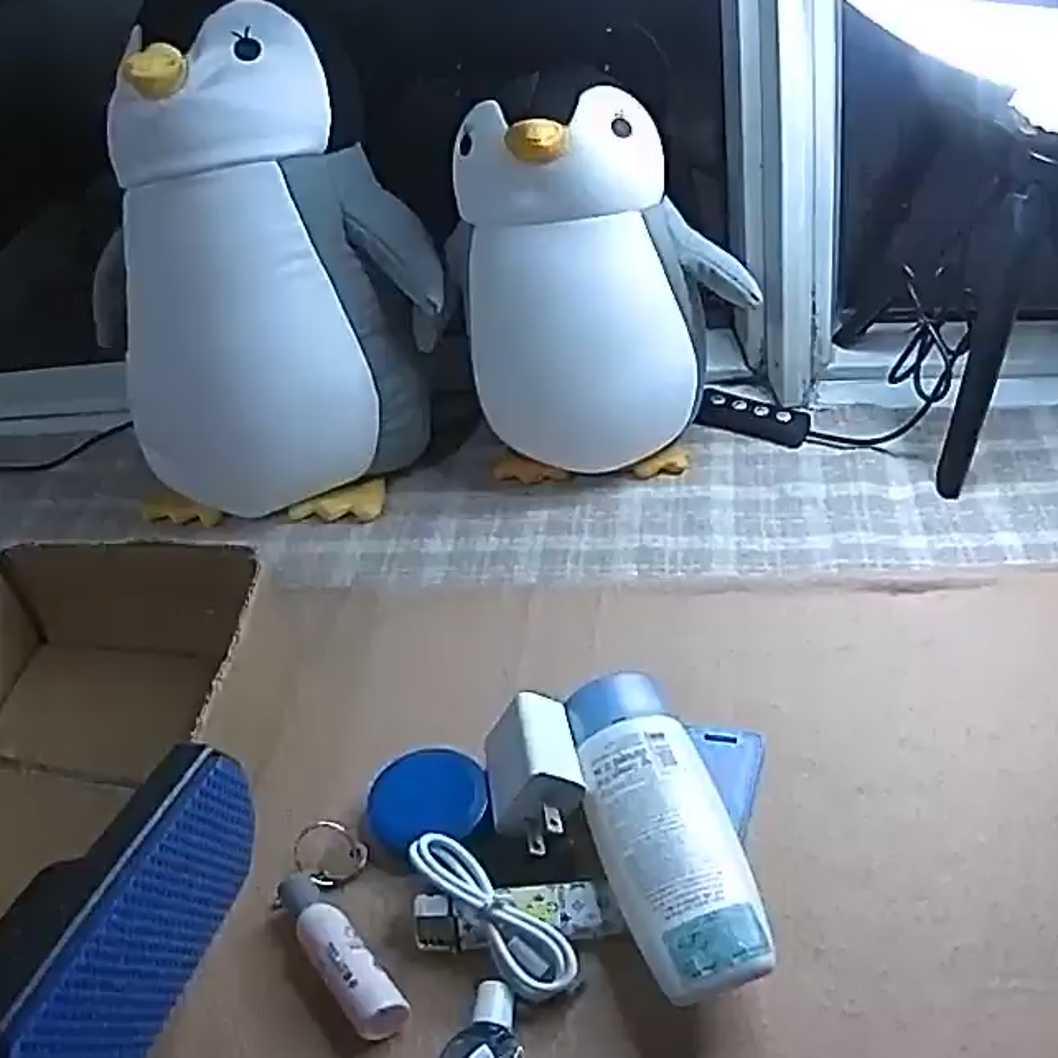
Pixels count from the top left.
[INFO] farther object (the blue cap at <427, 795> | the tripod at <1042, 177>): the tripod
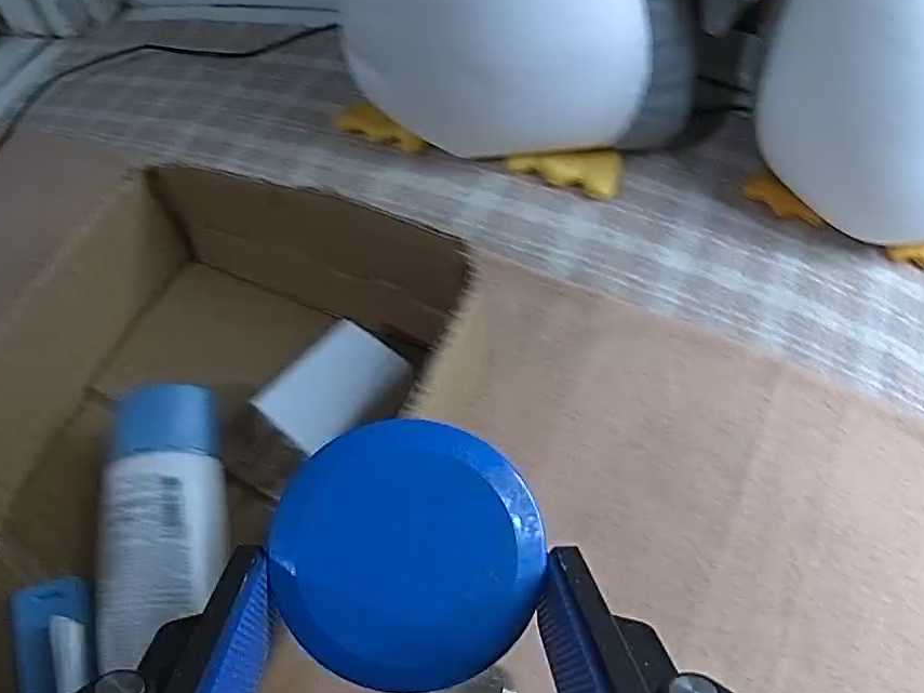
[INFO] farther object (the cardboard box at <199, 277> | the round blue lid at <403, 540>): the cardboard box
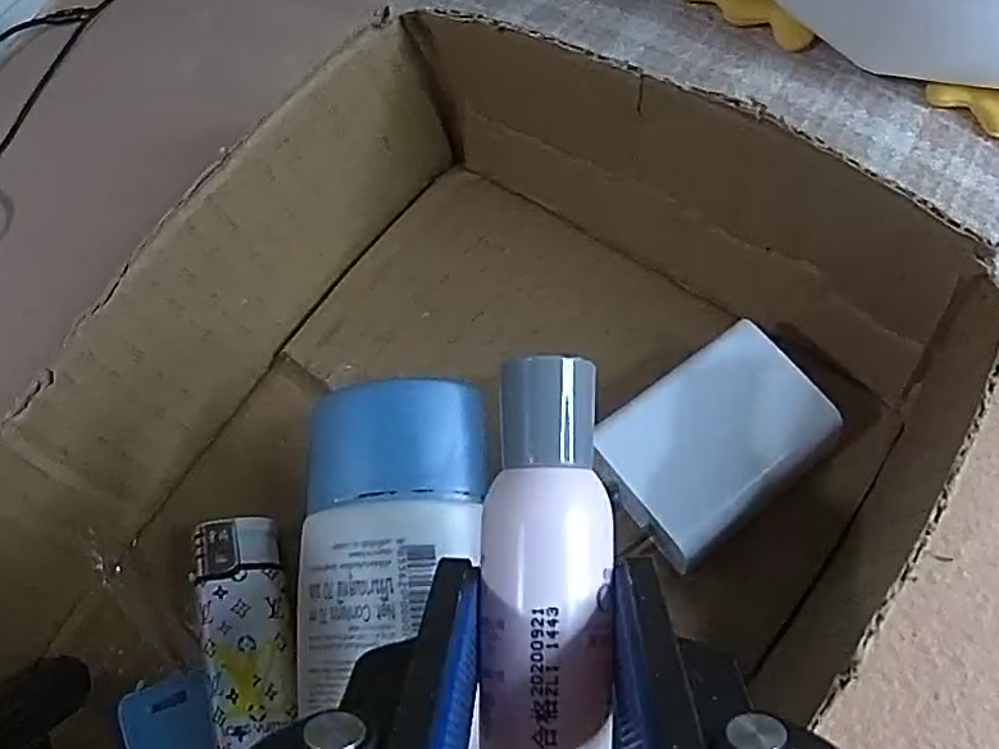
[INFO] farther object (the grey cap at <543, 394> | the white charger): the white charger
